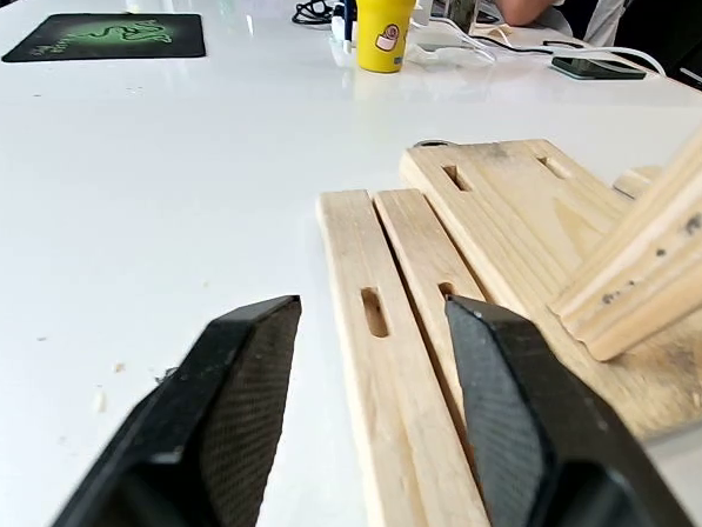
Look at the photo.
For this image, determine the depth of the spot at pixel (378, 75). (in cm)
50.2 cm
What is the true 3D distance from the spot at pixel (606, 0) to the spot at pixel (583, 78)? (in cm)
51.1 cm
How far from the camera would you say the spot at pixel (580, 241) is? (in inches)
8.2 in
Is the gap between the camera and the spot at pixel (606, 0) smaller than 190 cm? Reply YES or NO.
YES
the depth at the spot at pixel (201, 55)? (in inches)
19.8 in
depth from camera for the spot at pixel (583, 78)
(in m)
0.561 m
